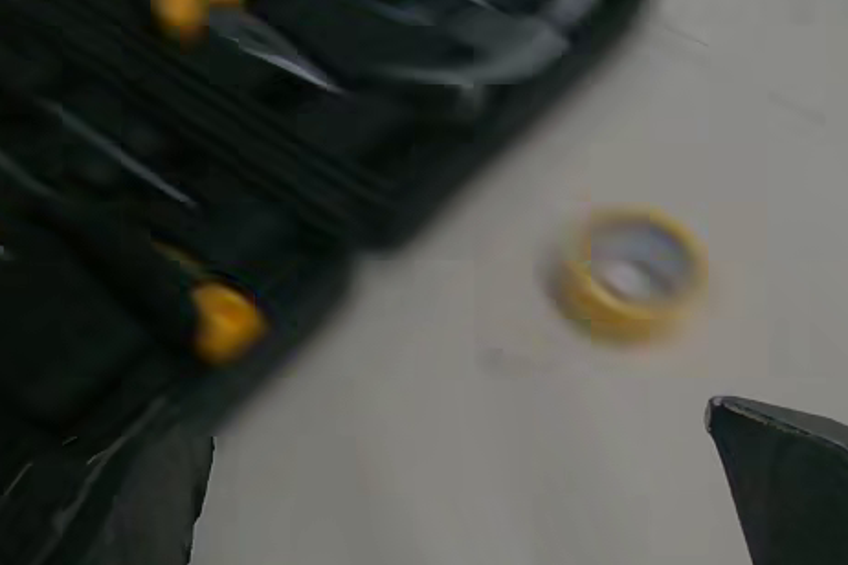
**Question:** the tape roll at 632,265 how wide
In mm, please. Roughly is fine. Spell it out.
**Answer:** forty-two millimetres

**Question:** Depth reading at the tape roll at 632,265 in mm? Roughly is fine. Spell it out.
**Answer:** two hundred forty-eight millimetres

